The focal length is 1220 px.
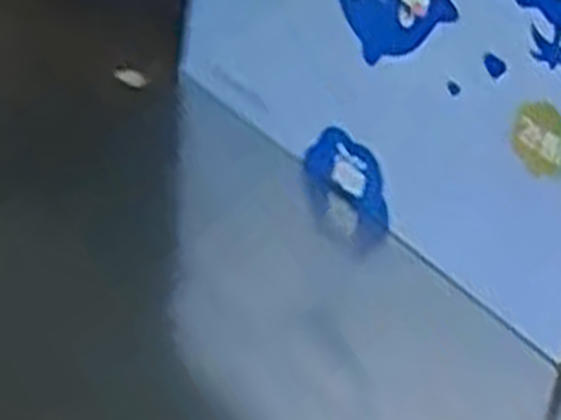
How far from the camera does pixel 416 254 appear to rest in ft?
2.684

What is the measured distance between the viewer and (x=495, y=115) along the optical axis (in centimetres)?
71.9

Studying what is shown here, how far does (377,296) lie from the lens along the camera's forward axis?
86.2cm

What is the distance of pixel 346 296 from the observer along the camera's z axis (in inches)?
34.99

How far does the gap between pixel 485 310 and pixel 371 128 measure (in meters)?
0.144

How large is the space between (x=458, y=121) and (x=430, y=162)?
0.143 ft

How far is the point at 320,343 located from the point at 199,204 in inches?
6.27

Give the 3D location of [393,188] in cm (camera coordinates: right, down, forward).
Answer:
(7.6, -1.5, 81.7)

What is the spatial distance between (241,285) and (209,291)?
44 mm

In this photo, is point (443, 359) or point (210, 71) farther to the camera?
point (210, 71)

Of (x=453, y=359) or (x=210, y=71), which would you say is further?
(x=210, y=71)

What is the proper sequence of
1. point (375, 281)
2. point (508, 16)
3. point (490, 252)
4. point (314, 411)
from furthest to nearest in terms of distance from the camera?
point (314, 411) > point (375, 281) > point (490, 252) > point (508, 16)

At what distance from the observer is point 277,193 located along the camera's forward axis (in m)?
0.909

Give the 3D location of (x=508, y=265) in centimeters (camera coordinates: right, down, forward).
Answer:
(13.9, 3.4, 75.0)

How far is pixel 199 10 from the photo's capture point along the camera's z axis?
0.914 meters

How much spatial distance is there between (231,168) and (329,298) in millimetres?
128

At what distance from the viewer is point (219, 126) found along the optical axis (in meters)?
0.931

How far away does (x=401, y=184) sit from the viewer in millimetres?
811

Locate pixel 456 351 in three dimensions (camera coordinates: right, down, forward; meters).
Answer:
(0.115, 0.092, 0.807)

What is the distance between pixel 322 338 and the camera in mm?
926

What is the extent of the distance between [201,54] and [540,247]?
0.333m

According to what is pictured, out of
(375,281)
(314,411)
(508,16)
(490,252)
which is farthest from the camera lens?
(314,411)

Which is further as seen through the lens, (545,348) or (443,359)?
(443,359)
